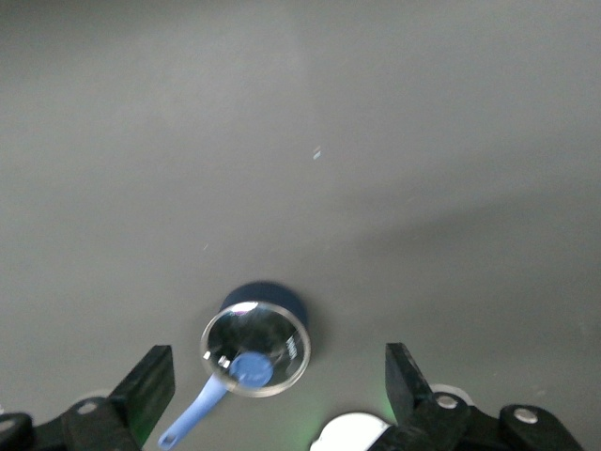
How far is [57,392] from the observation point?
704 mm

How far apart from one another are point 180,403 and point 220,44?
2.117ft

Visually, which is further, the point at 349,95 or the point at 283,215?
the point at 283,215

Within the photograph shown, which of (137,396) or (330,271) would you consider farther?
(330,271)

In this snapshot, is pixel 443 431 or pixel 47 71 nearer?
pixel 443 431

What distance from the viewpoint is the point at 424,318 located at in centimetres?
64.0

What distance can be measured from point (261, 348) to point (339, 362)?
0.178 m

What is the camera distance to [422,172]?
0.562m

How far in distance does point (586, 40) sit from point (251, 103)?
0.476 m

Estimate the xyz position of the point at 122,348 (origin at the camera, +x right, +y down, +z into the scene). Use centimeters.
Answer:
(-33.6, 22.0, 67.1)

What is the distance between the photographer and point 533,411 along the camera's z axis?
97 mm

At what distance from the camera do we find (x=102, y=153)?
1.845 ft

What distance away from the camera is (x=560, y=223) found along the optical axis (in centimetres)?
58.2

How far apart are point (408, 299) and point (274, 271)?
0.237 meters

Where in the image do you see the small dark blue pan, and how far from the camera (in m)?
[258, 343], 0.565 m

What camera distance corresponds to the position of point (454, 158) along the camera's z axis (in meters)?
0.554

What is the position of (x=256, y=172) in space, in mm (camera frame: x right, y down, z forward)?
(-73, -89, 567)

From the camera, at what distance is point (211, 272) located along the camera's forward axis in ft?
2.037
